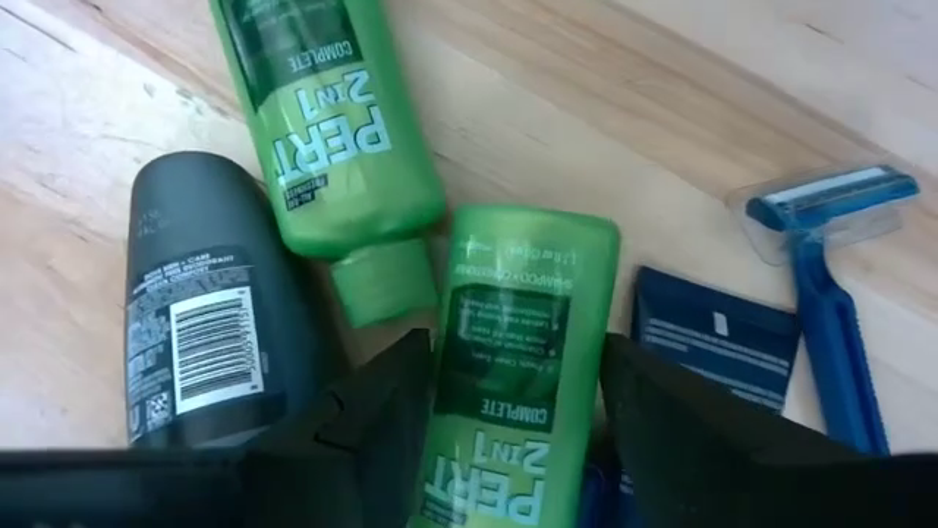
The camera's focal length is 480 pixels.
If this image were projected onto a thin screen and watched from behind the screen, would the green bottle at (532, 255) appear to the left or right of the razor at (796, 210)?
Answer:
right
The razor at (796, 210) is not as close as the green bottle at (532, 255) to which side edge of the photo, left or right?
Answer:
left
